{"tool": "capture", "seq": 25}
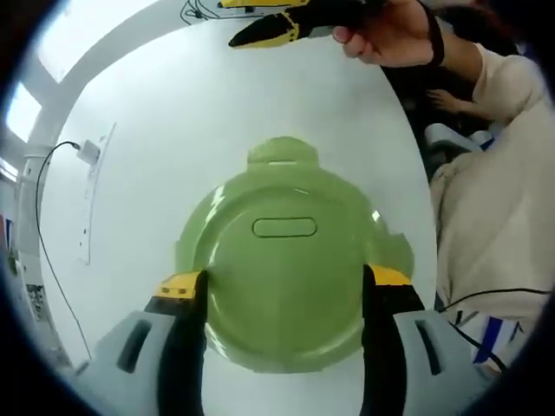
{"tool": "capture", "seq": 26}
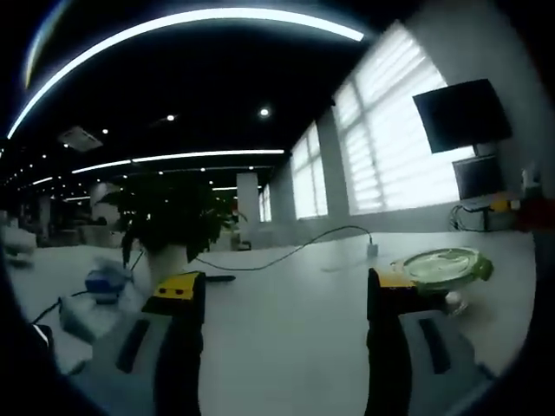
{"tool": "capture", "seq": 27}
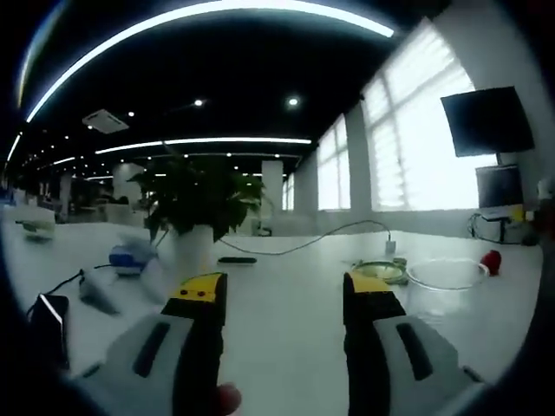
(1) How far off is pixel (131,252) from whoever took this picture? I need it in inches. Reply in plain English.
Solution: Estimated at 11.5 inches.
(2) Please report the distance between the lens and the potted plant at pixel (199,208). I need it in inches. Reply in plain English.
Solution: That's 14.8 inches.
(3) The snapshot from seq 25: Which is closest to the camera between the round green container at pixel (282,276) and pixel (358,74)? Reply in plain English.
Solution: I'd say the round green container at pixel (282,276).
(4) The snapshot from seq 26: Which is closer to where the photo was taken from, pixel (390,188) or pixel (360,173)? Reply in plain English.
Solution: I'd say pixel (390,188).
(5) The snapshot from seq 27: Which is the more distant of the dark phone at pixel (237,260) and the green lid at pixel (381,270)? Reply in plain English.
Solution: The dark phone, by depth.
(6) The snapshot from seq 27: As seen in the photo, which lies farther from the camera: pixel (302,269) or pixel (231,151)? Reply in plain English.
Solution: That's pixel (231,151).
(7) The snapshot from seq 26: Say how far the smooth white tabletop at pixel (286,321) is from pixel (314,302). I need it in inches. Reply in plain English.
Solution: About 3.4 inches, straight-line.
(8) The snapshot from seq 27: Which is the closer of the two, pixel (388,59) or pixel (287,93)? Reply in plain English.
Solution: Pretty sure it's pixel (388,59).
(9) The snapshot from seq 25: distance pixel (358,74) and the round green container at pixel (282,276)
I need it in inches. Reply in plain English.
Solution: About 13.5 inches, straight-line.
